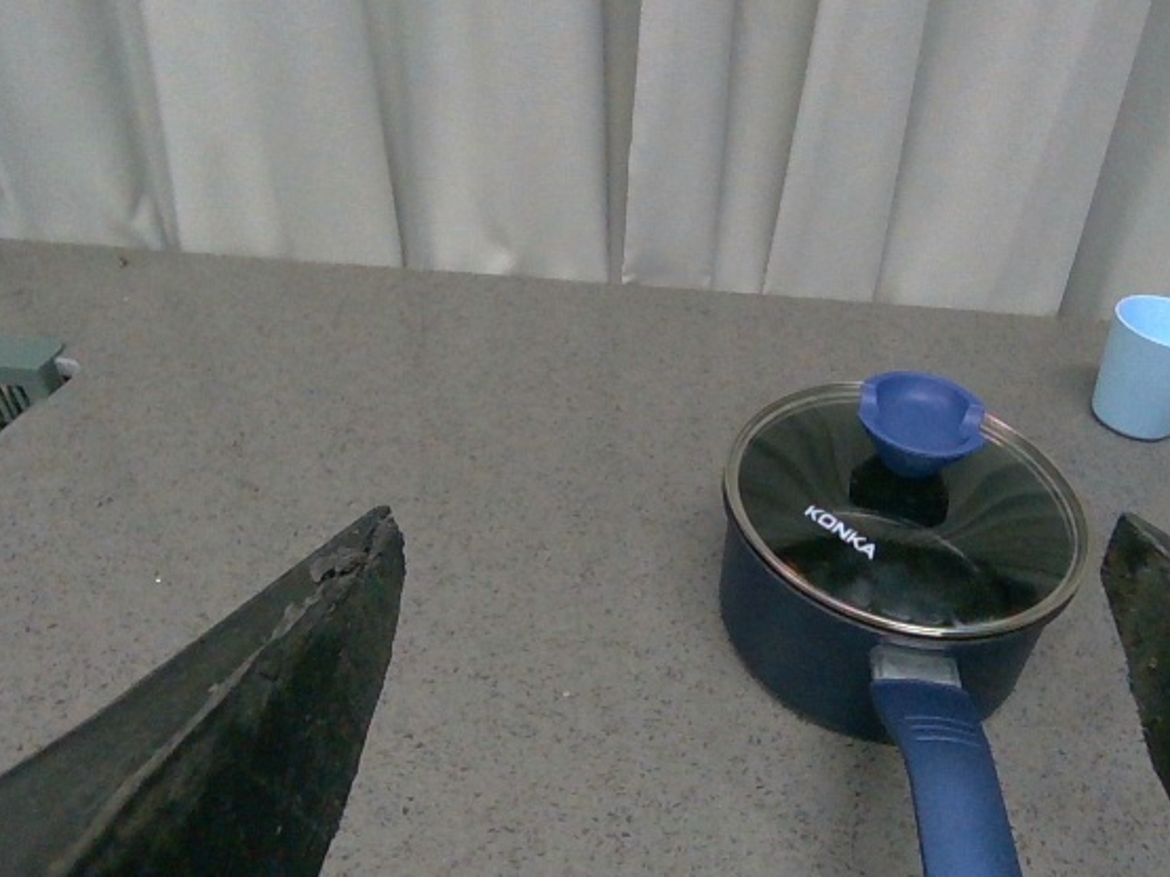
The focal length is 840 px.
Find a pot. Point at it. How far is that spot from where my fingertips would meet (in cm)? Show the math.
Where the fingertips would meet: at (754, 538), depth ≈ 10.2 cm
Pot: at (888, 597), depth ≈ 33.9 cm
Ahead = object depth - fingertip depth = 33.9 - 10.2 = 23.7 cm
Right of the fingertips ≈ 7.8 cm
Down from the fingertips ≈ 6.7 cm
Straight-line distance = sqrt(ahead^2 + right^2 + down^2) = sqrt(23.7^2 + 7.8^2 + 6.7^2) = 25.8 cm
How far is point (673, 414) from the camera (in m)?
0.586
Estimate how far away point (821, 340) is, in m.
0.684
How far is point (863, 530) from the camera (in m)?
0.369
